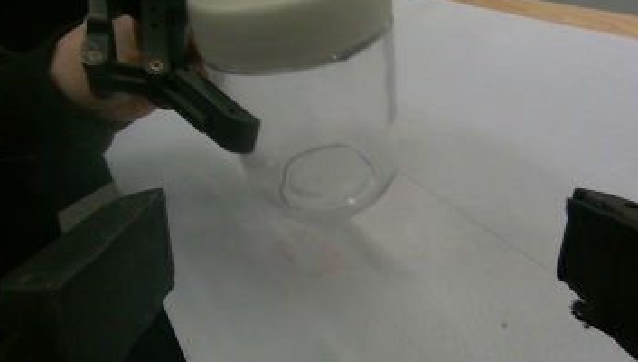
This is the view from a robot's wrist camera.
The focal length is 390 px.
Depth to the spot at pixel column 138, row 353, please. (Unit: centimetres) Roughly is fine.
25cm.
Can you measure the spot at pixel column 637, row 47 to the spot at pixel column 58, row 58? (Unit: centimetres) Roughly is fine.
50cm.
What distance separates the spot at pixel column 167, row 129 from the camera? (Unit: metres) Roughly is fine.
0.45m.
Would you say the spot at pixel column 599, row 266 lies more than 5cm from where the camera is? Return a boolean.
True
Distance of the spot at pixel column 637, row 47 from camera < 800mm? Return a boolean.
True
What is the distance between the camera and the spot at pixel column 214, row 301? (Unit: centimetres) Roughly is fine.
27cm.
